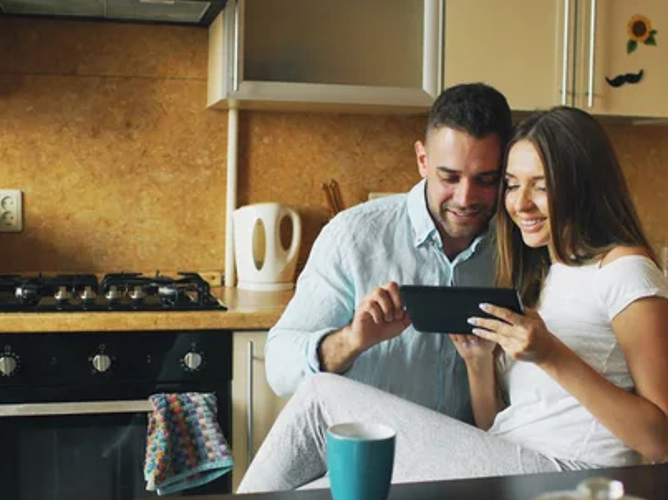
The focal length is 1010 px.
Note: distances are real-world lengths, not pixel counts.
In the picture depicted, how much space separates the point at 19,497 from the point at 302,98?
3.90 ft

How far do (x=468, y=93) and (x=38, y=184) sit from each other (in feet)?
4.81

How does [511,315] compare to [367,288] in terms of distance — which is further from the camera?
[367,288]

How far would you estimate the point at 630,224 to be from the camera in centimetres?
161

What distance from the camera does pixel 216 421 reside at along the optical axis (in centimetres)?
231

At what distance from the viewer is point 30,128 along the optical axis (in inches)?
110

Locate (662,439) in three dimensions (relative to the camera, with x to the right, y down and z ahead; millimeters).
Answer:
(454, 262, 1396)

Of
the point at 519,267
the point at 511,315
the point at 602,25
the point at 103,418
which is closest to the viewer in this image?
the point at 511,315

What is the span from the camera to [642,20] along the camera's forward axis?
2.82 m

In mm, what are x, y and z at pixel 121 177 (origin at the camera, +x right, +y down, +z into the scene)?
(-598, -203, 2871)

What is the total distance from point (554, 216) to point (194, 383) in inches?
42.6

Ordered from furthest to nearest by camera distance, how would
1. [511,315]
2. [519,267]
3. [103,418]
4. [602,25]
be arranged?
[602,25]
[103,418]
[519,267]
[511,315]

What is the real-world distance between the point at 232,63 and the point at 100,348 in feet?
2.60

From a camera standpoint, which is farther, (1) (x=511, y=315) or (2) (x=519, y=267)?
(2) (x=519, y=267)

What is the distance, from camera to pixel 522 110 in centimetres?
276

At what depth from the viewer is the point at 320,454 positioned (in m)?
1.50

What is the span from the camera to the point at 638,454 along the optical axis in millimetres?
1500

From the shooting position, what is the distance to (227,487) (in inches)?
93.5

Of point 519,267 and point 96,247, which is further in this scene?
point 96,247

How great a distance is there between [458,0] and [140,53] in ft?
2.94

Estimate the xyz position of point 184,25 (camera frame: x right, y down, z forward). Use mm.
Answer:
(-421, -634, 2870)

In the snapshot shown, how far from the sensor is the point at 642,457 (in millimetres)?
1516

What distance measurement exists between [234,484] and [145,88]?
115 cm
